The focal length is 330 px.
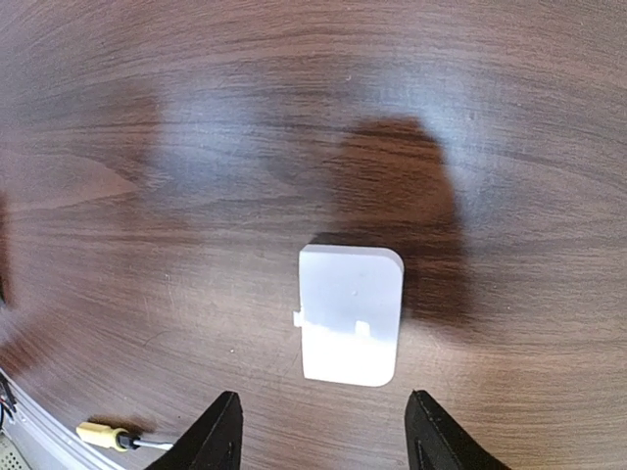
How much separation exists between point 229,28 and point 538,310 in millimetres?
165

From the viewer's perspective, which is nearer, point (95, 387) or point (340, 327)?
point (340, 327)

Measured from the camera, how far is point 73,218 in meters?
0.16

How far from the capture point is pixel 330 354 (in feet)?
0.40

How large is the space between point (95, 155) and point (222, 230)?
91 millimetres

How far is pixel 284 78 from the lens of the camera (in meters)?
0.11

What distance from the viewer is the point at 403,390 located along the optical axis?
0.13 meters

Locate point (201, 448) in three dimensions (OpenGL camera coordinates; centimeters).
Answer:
(-2.6, -4.8, -6.0)

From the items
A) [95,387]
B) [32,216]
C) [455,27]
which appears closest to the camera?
[455,27]

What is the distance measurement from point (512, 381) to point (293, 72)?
0.497ft

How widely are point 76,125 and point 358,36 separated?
158 millimetres

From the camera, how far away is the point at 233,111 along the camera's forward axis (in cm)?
12.1

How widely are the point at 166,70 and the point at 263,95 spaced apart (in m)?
0.05

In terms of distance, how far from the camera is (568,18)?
79 millimetres

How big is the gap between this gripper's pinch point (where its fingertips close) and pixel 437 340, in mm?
54

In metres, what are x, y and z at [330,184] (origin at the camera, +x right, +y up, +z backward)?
(0.004, 0.017, -0.118)

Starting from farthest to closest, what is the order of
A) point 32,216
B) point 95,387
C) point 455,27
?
point 95,387, point 32,216, point 455,27

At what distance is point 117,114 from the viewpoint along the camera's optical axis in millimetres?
138

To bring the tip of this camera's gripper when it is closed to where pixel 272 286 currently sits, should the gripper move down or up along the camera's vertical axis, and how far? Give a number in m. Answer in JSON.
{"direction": "up", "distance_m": 0.033}

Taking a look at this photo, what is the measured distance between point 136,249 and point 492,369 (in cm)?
17.3

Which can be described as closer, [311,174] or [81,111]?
[311,174]

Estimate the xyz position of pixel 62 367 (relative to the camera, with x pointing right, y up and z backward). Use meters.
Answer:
(-0.222, -0.117, -0.212)

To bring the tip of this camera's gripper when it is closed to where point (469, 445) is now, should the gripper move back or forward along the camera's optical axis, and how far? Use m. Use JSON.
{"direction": "back", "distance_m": 0.033}

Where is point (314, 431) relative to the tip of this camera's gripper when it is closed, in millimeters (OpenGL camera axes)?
(-3, -44, -53)

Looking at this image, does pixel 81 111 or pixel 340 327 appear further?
pixel 81 111

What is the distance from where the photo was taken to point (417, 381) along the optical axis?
125 mm

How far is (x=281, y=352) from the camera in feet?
0.46
